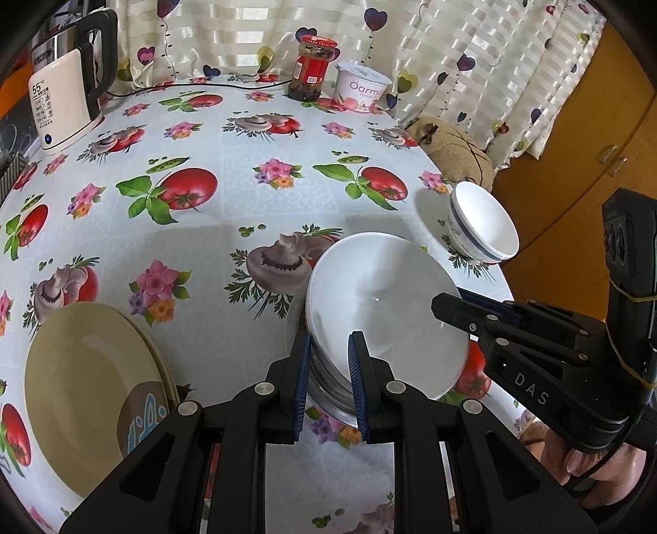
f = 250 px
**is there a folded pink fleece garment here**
no

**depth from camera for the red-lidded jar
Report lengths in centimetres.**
33.4 cm

